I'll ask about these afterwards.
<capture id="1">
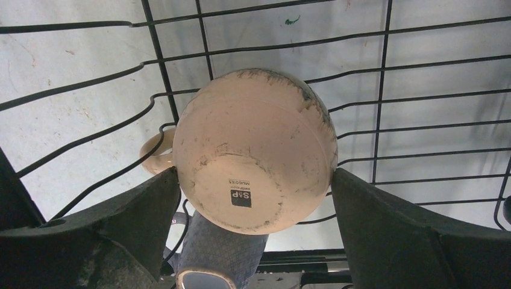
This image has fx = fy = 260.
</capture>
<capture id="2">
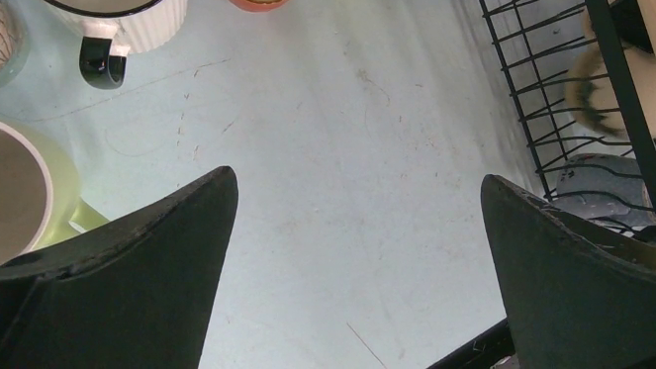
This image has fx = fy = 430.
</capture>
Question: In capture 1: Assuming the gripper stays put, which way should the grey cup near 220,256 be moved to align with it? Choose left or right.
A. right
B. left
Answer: A

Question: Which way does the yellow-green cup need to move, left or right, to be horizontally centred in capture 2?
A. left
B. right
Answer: B

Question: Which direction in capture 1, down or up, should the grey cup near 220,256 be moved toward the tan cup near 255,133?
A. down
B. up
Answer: B

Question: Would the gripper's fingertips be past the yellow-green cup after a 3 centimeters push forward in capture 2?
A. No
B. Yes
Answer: A

